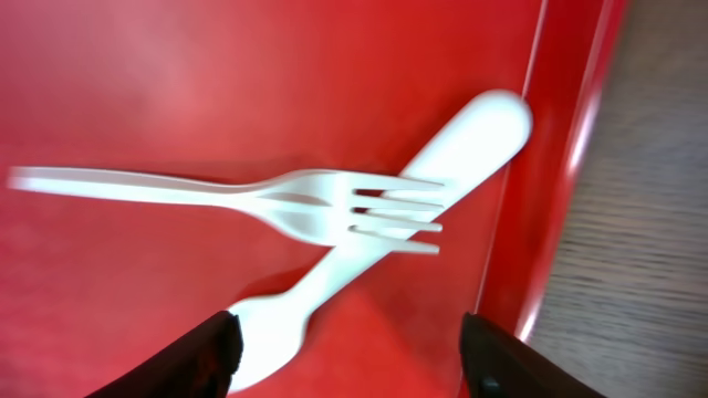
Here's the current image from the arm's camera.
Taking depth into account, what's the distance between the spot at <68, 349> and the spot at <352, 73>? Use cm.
19 cm
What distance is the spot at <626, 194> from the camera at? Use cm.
12 cm
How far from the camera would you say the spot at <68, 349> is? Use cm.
17 cm
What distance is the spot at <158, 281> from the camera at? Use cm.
15 cm
